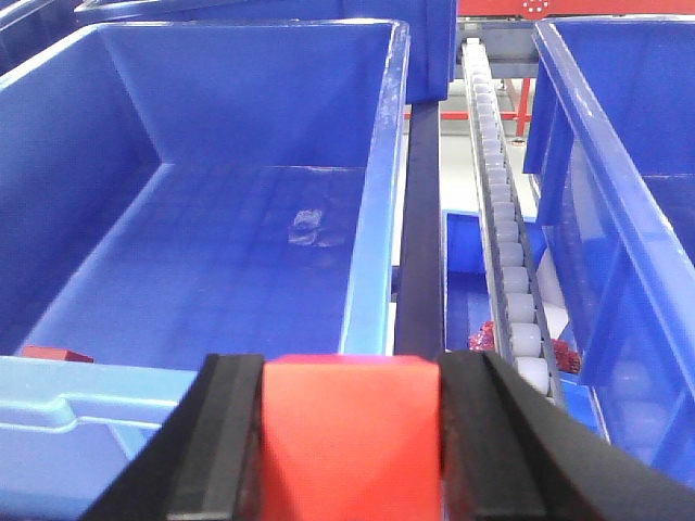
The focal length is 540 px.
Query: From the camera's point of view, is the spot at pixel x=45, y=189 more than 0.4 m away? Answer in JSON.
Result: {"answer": true}
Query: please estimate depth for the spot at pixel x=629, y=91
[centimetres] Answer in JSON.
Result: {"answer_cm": 57}
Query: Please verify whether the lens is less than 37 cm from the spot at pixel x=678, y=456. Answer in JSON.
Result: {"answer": true}
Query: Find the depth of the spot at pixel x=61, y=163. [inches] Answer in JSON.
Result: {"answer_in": 21}
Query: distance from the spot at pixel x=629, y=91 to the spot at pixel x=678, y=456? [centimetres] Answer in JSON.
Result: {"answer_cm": 43}
